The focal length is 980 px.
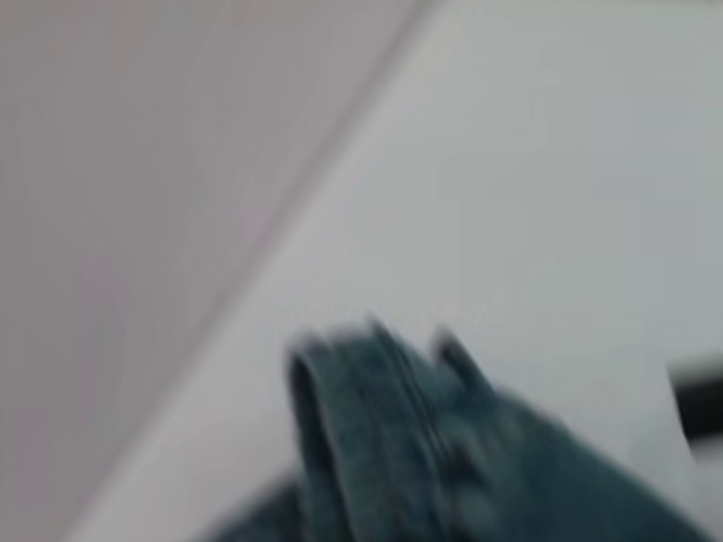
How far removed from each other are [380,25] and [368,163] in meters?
0.123

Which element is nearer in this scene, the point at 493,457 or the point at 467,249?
the point at 493,457

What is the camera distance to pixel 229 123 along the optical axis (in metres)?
0.528

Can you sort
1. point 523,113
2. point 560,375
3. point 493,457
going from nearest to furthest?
point 493,457 < point 560,375 < point 523,113

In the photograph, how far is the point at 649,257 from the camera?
0.469m

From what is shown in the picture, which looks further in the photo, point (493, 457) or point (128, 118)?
point (128, 118)

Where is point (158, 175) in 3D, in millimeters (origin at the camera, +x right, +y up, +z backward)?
(-100, 47, -487)

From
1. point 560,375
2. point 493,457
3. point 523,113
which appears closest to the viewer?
point 493,457

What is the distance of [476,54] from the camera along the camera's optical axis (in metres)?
0.589

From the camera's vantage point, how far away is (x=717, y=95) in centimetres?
51.8

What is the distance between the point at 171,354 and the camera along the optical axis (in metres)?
0.515

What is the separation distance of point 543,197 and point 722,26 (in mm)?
148

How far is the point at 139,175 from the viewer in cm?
47.6

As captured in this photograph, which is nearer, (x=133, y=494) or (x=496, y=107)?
(x=133, y=494)

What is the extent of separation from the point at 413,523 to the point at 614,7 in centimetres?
35.5

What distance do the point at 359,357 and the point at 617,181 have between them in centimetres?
18.5

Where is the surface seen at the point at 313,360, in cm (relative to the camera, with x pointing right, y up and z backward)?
(-1.9, -3.7, -40.1)

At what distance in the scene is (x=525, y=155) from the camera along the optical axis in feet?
1.736

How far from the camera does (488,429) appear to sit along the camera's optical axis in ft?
1.233

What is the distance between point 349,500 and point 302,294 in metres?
0.162

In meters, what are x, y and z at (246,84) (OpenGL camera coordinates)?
(-0.062, 0.101, -0.535)

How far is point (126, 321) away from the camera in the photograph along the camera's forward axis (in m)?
0.486

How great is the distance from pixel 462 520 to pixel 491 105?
277 mm
